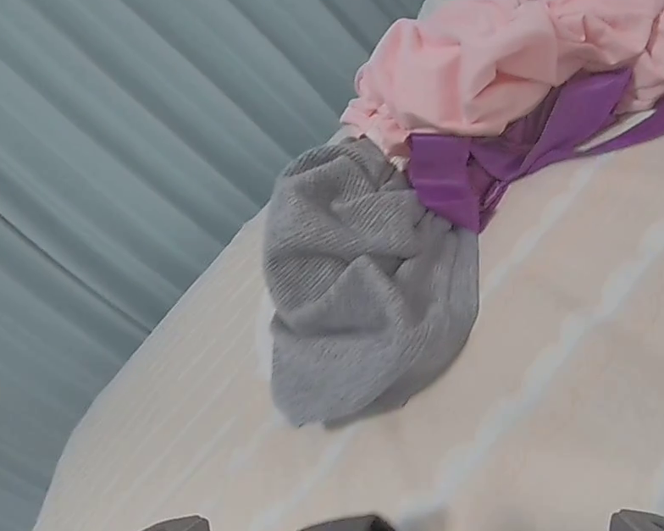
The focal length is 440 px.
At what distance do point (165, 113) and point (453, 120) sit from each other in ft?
4.109

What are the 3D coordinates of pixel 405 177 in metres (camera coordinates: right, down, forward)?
(0.049, -0.061, 0.297)

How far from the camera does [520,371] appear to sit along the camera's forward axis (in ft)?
0.595

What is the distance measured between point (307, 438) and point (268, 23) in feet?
4.324

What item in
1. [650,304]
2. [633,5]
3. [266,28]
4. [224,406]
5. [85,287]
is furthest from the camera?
[85,287]

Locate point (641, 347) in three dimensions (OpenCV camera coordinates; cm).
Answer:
(11.9, 3.0, 14.1)

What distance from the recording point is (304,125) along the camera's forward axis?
1.380 meters

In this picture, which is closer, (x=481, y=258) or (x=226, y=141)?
(x=481, y=258)

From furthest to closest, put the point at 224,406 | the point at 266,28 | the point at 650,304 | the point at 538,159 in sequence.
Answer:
the point at 266,28, the point at 224,406, the point at 538,159, the point at 650,304

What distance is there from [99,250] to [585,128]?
1.477 m

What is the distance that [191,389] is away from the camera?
0.530 meters

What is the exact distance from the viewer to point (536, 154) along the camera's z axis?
27.5 centimetres

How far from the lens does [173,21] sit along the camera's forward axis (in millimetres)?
1220

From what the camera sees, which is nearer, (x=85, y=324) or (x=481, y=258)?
(x=481, y=258)

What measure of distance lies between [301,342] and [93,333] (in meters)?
1.482

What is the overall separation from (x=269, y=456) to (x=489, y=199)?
237mm

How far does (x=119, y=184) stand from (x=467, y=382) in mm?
1399

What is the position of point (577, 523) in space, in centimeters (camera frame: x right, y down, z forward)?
(7.9, 8.5, 11.6)

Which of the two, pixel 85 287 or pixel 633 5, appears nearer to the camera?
pixel 633 5

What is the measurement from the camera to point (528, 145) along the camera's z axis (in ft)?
0.927

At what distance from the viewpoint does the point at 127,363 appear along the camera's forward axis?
45.71 inches

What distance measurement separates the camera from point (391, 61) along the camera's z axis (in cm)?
28.1

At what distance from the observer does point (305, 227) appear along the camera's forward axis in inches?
10.02
